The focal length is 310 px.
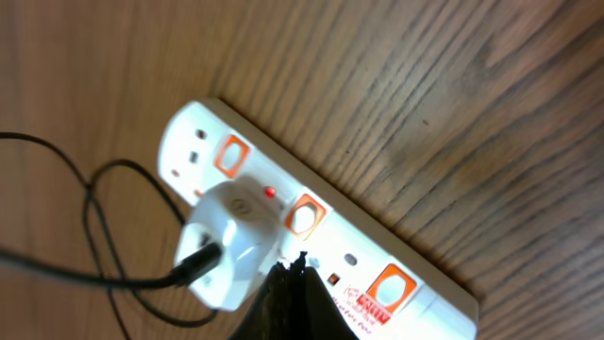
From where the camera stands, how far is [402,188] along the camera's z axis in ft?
0.506

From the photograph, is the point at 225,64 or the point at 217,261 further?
the point at 225,64

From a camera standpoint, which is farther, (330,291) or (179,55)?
(179,55)

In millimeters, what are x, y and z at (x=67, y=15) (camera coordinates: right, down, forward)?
(-195, -129, 255)

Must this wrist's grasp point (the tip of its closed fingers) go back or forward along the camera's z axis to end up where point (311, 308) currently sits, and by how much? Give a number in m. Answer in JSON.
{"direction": "back", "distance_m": 0.029}

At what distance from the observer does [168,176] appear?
207 mm

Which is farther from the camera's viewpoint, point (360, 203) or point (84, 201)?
point (84, 201)

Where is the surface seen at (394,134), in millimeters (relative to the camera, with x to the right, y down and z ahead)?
(46, -17, 148)

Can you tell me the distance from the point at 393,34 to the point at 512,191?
85mm

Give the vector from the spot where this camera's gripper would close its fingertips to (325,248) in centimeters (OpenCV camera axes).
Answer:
(1.4, 0.7, 6.4)

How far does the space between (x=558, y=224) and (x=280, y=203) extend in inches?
4.87

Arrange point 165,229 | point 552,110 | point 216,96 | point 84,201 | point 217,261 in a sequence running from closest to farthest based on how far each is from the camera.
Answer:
point 552,110
point 217,261
point 216,96
point 165,229
point 84,201

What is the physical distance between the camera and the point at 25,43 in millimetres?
306

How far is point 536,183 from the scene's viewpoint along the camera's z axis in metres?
0.125

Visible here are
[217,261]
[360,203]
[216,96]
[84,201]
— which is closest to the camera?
[217,261]

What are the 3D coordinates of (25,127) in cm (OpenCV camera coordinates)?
(-33.1, -5.0, 36.7)

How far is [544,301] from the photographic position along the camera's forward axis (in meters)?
0.137

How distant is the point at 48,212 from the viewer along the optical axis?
0.417 meters

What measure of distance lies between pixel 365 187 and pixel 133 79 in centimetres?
19.6

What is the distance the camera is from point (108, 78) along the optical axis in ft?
0.830

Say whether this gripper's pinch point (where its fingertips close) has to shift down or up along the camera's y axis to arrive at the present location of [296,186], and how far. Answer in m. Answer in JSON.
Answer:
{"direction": "up", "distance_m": 0.025}

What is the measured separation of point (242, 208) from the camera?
0.490 ft

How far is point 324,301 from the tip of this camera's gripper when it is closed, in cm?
2.8

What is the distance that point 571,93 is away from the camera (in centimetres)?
11.1

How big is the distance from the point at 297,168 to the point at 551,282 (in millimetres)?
128

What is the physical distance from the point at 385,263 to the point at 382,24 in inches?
4.37

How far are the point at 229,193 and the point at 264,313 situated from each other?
0.096 m
